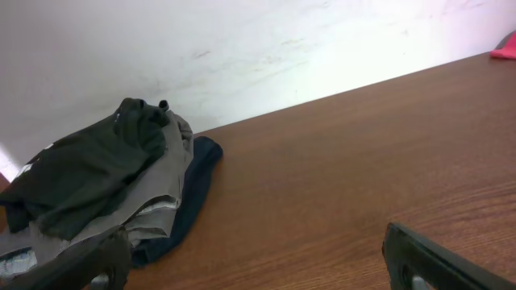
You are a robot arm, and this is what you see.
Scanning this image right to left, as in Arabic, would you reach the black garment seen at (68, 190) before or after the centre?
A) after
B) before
A) after
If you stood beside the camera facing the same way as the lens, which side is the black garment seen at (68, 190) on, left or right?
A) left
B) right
A) left
